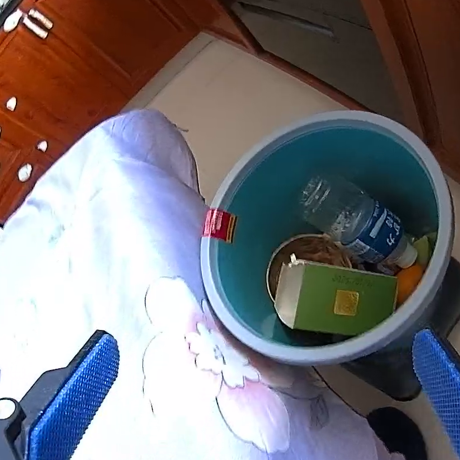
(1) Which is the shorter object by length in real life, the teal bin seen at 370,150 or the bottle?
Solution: bottle
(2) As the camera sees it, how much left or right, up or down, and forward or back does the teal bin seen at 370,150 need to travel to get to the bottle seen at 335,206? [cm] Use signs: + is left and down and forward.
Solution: [3.3, 5.5, 2.9]
